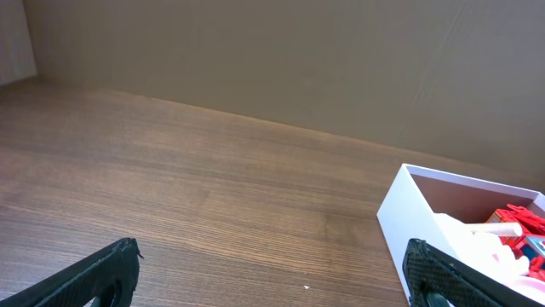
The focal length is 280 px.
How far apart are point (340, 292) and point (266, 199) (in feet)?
0.51

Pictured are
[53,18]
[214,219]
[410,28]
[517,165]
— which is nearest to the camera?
[214,219]

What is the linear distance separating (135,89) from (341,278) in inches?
22.50

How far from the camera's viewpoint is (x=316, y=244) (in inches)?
13.15

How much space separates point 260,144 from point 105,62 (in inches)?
15.34

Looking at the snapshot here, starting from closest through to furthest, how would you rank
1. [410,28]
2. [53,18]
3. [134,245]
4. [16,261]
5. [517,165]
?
[134,245] < [16,261] < [410,28] < [53,18] < [517,165]

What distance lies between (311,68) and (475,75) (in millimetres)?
327

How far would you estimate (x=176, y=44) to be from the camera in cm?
56.3

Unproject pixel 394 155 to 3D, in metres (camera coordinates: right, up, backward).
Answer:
(0.264, -0.004, -0.599)

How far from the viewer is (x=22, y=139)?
15.77 inches

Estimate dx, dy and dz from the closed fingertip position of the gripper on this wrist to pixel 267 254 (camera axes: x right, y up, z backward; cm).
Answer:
(-0.5, -7.8, -21.2)

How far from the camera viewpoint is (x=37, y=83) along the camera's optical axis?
566mm

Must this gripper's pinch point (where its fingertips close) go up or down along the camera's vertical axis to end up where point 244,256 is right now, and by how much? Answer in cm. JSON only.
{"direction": "down", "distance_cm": 7.7}

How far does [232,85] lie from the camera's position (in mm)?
596

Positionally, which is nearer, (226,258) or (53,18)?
(226,258)

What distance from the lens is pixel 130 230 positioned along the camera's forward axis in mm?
298

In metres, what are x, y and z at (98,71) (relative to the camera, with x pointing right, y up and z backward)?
(-0.386, 0.182, -0.604)

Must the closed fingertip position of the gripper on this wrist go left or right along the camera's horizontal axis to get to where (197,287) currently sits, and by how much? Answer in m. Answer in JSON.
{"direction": "left", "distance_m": 0.069}

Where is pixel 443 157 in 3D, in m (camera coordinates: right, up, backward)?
(0.397, -0.008, -0.641)

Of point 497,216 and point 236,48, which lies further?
point 236,48

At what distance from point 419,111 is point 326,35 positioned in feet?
0.85

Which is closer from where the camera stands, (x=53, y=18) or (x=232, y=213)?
(x=232, y=213)

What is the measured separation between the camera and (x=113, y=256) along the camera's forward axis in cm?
8.0

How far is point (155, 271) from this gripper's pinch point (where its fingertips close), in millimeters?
217

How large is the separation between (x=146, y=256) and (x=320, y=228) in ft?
0.68

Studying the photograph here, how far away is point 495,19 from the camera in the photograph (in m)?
0.50

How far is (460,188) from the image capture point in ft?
1.21
